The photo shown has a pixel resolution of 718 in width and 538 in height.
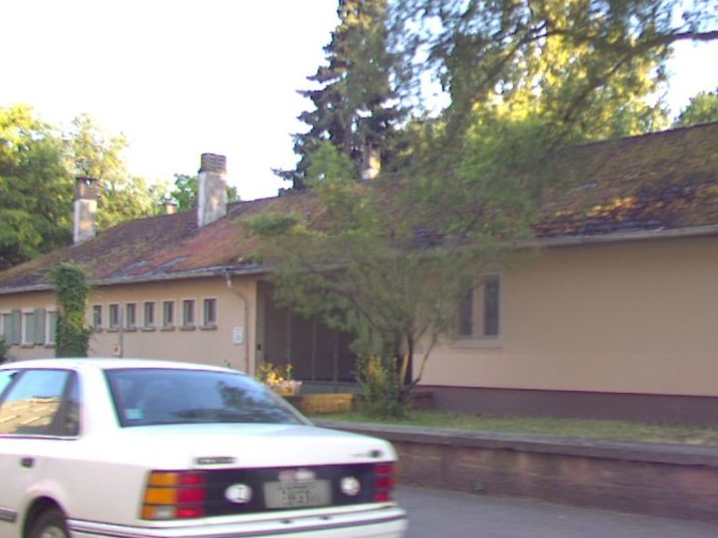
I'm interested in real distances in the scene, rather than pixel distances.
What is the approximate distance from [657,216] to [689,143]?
14.1ft

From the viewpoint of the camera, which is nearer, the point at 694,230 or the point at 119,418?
the point at 119,418

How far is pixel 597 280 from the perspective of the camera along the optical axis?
17535 mm

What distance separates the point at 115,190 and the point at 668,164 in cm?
5638

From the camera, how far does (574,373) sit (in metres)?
17.6

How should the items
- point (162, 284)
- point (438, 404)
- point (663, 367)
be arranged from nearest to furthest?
point (663, 367), point (438, 404), point (162, 284)

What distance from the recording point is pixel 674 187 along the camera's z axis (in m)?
17.7

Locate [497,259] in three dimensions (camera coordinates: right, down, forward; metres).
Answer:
(2.37, -0.17, 16.21)

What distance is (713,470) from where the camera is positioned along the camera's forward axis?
7.21m

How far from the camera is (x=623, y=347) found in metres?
16.8

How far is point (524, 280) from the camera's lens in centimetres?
1815

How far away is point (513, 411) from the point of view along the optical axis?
18.7 m

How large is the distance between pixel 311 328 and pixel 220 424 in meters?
21.2

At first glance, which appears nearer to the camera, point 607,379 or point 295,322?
point 607,379

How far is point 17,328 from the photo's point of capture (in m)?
36.5

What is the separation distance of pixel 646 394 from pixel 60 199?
3661cm

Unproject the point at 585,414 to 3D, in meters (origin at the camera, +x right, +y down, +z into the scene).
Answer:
(4.20, 2.62, 17.39)

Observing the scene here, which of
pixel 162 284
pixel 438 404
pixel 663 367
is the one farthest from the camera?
pixel 162 284

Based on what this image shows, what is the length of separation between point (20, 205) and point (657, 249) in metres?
36.0

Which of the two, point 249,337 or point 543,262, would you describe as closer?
point 543,262

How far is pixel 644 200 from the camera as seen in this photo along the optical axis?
17696 mm

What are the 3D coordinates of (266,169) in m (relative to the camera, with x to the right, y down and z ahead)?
(-4.00, -4.31, 44.79)

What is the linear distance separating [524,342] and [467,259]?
2499 mm
